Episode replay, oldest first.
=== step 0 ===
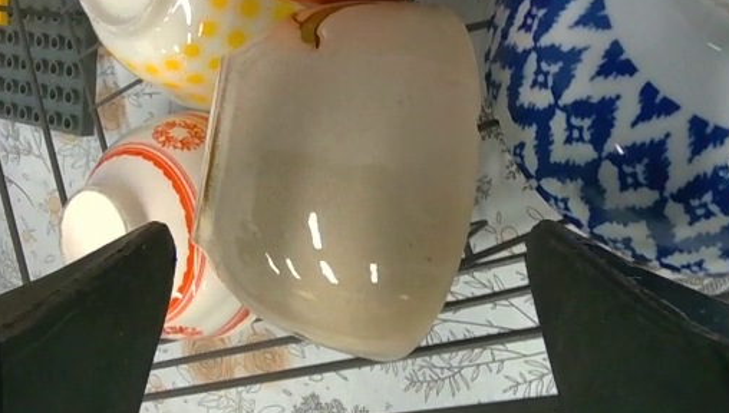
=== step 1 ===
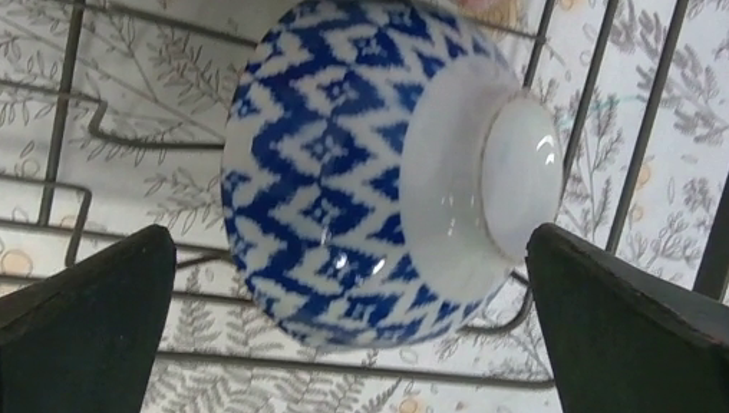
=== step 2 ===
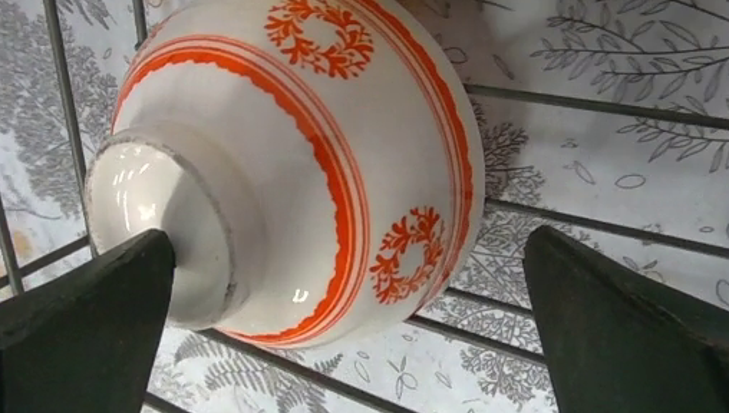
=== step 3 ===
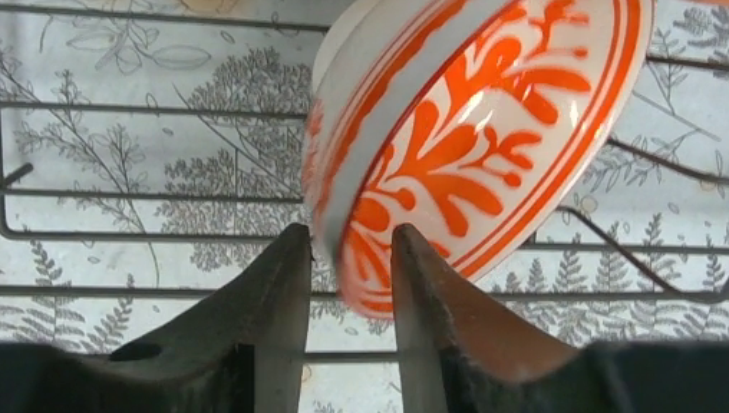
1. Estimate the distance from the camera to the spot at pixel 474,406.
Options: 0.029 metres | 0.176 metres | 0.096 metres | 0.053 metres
0.053 metres
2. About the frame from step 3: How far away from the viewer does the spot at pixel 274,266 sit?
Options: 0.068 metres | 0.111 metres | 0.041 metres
0.111 metres
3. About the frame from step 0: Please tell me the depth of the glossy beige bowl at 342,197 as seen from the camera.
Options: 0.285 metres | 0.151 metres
0.151 metres
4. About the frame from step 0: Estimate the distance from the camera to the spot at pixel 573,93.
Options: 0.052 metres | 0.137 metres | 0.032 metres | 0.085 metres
0.137 metres
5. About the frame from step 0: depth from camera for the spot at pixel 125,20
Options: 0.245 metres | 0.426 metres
0.245 metres
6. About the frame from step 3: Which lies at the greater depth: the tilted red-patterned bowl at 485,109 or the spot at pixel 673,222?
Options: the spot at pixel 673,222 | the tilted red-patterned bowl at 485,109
the spot at pixel 673,222
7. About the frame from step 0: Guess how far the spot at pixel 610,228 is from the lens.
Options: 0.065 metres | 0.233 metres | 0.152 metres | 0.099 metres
0.152 metres
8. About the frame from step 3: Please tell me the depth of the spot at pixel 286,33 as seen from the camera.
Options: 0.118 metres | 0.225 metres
0.225 metres
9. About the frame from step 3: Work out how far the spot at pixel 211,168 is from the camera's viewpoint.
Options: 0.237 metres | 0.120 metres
0.237 metres
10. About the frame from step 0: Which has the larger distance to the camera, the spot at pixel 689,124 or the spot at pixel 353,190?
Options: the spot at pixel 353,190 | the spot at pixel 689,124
the spot at pixel 353,190
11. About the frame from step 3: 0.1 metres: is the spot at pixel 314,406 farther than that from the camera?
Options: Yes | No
Yes
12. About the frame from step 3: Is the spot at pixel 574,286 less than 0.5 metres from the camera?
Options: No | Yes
Yes
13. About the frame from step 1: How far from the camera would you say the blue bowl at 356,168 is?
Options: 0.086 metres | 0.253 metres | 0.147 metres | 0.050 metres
0.147 metres
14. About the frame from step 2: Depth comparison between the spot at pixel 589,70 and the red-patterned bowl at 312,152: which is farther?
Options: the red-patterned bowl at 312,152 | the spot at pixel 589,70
the spot at pixel 589,70
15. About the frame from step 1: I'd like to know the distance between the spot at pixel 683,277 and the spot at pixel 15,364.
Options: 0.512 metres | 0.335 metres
0.335 metres
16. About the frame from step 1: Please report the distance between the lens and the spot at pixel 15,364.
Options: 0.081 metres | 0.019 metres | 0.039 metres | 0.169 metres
0.081 metres
